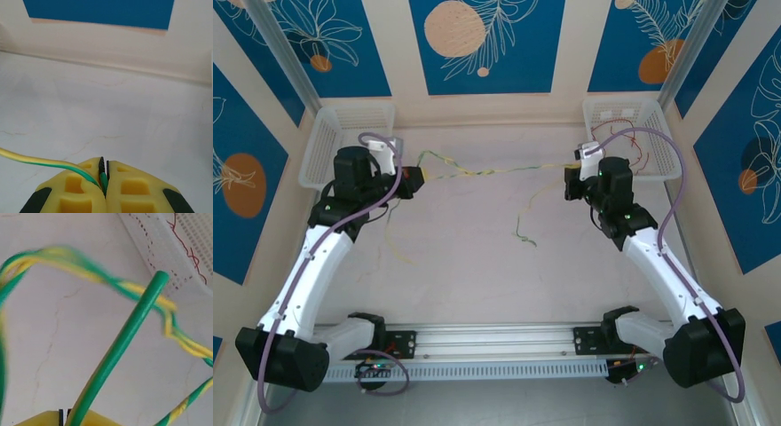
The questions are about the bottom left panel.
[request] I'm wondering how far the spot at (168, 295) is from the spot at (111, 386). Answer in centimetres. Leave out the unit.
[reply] 23.9
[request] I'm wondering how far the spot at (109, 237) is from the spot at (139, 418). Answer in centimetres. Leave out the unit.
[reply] 35.6
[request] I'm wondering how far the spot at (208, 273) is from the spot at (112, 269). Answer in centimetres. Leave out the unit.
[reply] 28.8
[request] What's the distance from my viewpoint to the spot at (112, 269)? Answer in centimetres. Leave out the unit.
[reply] 62.7
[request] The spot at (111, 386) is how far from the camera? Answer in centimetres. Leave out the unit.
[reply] 49.4
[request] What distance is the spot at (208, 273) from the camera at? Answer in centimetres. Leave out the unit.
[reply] 80.9
